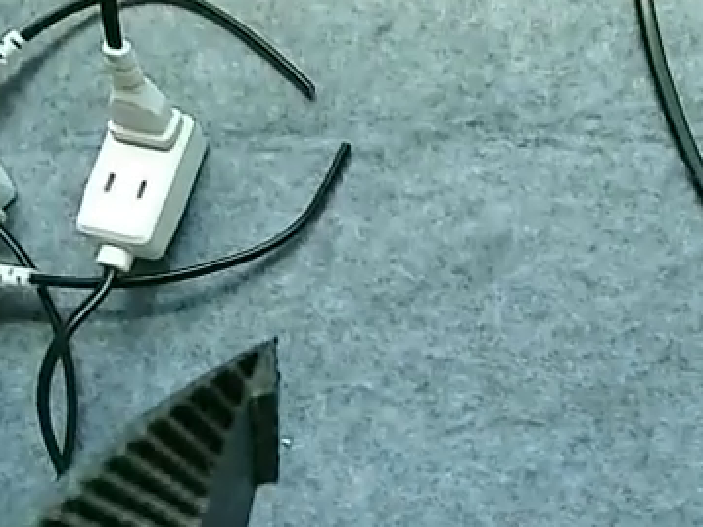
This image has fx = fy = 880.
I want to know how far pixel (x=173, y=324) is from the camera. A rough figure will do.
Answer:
31 centimeters
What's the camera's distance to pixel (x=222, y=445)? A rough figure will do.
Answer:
11 centimeters
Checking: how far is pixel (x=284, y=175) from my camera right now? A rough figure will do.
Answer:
31 centimeters
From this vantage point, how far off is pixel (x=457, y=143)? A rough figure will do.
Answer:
29 centimeters
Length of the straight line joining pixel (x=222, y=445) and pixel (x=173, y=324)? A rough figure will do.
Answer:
20 centimeters
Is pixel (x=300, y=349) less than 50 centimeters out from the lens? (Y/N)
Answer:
Y
